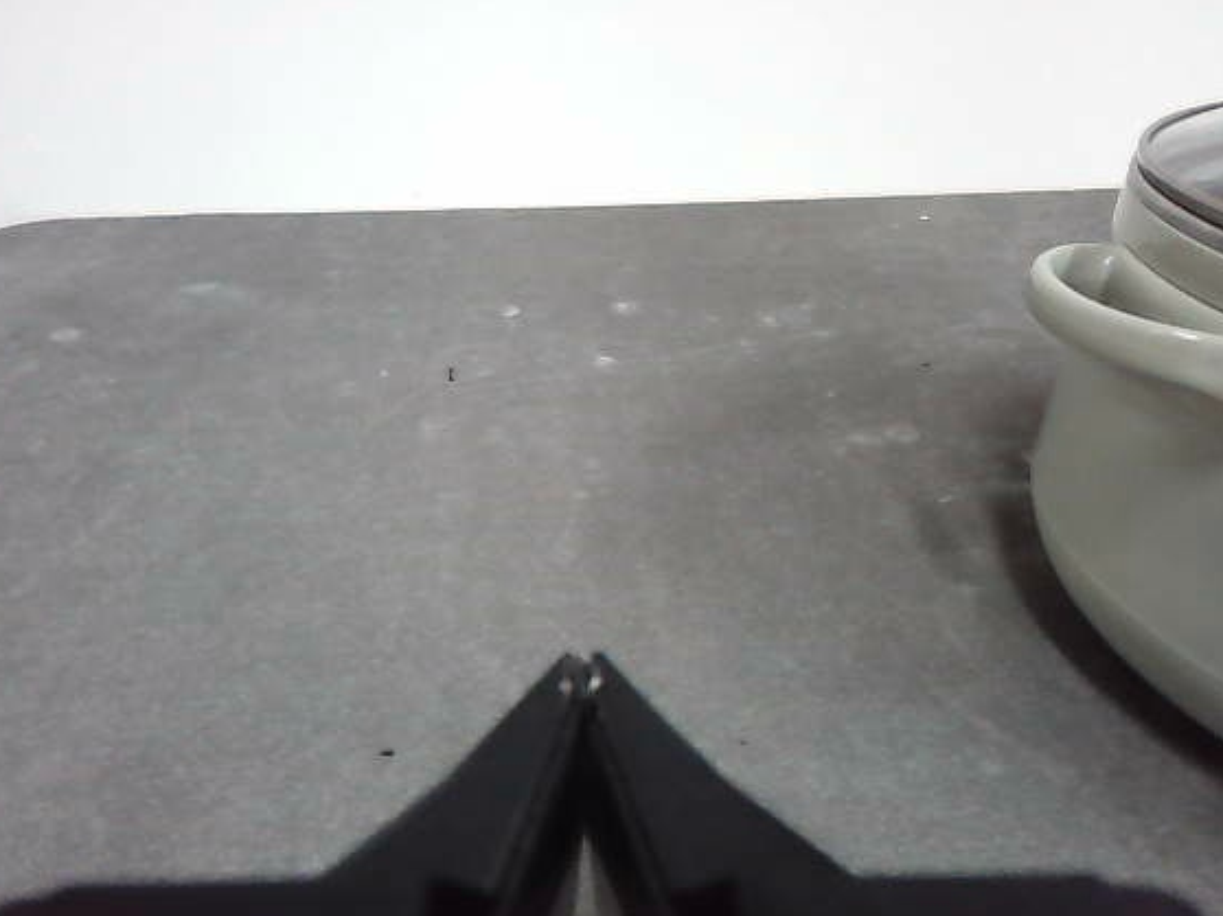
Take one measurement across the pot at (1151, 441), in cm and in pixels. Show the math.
Real span ≈ 16.3 cm
Edges: (1148, 132), (1148, 680)
Span in pixels = 680 - 132 = 548 px
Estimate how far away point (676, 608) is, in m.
0.339
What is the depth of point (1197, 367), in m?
0.220
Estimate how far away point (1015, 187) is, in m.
0.756
